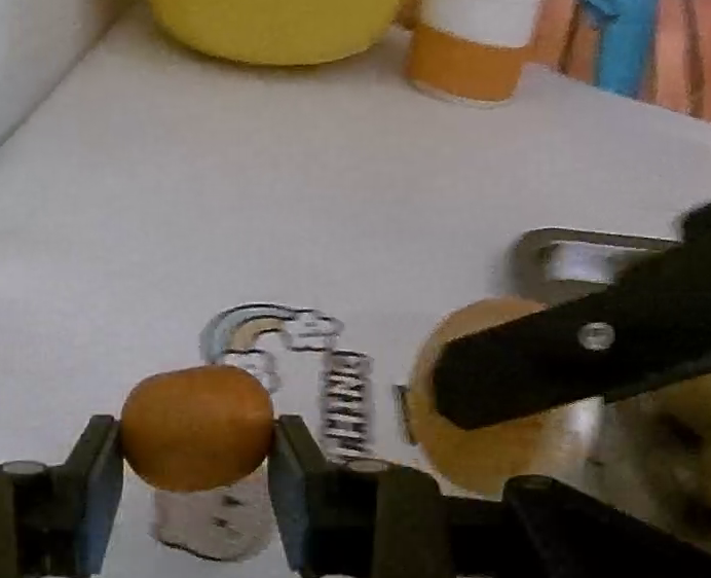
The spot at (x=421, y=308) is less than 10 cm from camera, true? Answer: No
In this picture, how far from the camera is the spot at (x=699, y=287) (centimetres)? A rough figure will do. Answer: About 11 cm
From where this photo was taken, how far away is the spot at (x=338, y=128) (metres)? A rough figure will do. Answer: About 0.42 m
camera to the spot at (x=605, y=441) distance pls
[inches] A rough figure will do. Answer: About 10 in
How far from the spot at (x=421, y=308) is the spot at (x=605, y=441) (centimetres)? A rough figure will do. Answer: About 9 cm
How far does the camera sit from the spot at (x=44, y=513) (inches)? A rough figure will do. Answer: About 4 in
